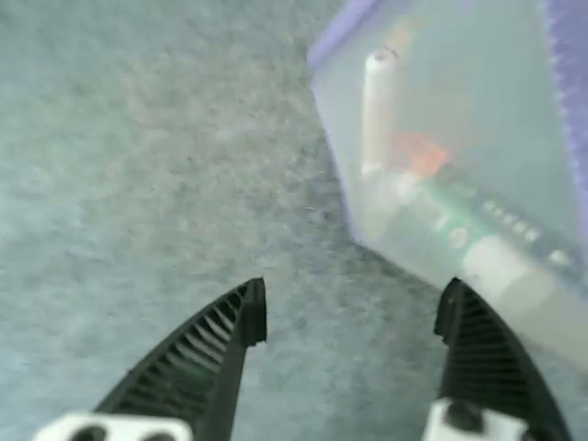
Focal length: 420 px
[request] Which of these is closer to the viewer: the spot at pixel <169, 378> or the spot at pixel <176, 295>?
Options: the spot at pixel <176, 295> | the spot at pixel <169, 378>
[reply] the spot at pixel <169, 378>
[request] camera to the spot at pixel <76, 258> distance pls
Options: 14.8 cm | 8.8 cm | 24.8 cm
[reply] 24.8 cm
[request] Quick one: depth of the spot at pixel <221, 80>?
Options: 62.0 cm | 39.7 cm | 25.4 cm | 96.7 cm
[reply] 25.4 cm
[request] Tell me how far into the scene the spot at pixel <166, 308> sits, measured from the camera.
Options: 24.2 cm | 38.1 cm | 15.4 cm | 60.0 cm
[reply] 24.2 cm
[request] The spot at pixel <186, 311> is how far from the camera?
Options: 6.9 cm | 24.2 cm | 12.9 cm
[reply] 24.2 cm
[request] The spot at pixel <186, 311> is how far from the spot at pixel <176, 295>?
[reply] 1.1 cm
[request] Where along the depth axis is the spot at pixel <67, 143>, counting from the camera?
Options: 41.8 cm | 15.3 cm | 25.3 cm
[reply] 25.3 cm
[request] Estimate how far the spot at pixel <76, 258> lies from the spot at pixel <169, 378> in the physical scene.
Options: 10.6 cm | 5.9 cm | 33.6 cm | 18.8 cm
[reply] 18.8 cm
